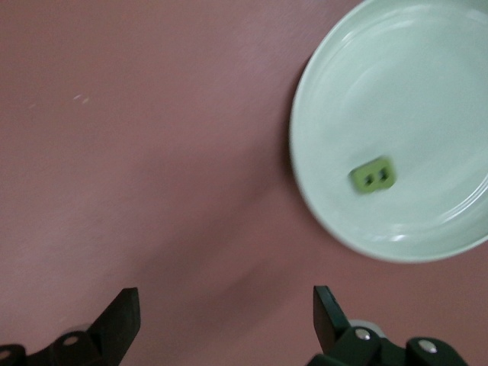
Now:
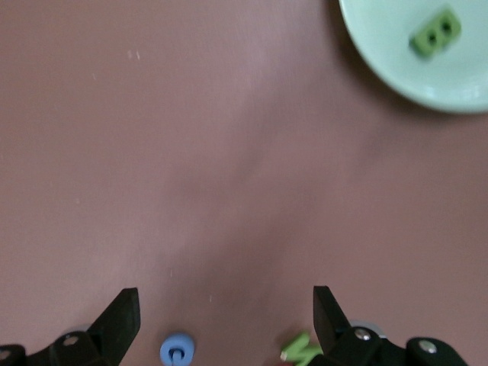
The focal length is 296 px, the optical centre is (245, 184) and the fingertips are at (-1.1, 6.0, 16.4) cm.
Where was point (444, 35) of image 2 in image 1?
[380, 182]
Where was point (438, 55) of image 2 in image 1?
[372, 195]
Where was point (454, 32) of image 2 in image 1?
[388, 182]
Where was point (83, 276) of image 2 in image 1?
out of view
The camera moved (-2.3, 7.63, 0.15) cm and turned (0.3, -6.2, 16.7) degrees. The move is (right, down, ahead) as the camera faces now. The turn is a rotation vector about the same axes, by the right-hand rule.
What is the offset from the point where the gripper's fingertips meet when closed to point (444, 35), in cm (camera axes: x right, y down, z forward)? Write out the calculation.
Same point in image 1: (380, 182)
Lens distortion: small
Corrected for the turn = (380, 182) rotated by (-0.3, 6.2, -16.7) degrees = (414, 138)
Parallax in y = 138 - 35 = 103 px
Pixels from centre = 138 - 184 = -46 px
Depth = (focal length × move down - pixels from centre × move ahead) / parallax = (296 × 7.63 - (-46) × 0.15) / 103 = (2258.48 - (-6.9)) / 103 = 2265.38 / 103 = 22.0 cm
Right of the camera ≈ 15.0 cm
Down from the camera ≈ -11.2 cm
From the fingertips = (right, down, depth) - fingertips = (15.0, -11.2, 22.0) - (-1.1, 6.0, 16.4) = (16.1, -17.2, 5.6) cm
Between the fingers? no
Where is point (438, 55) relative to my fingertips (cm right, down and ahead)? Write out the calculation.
Same point in image 1: (372, 195)
Lens distortion: small
Corrected for the turn = (372, 195) rotated by (-0.3, 6.2, -16.7) degrees = (409, 153)
Parallax in y = 153 - 55 = 98 px
Pixels from centre = 153 - 184 = -31 px
Depth = (focal length × move down - pixels from centre × move ahead) / parallax = (296 × 7.63 - (-31) × 0.15) / 98 = (2258.48 - (-4.65)) / 98 = 2263.13 / 98 = 23.1 cm
Right of the camera ≈ 15.3 cm
Down from the camera ≈ -10.2 cm
From the fingertips = (right, down, depth) - fingertips = (15.3, -10.2, 23.1) - (-1.1, 6.0, 16.4) = (16.4, -16.2, 6.7) cm
Between the fingers? no
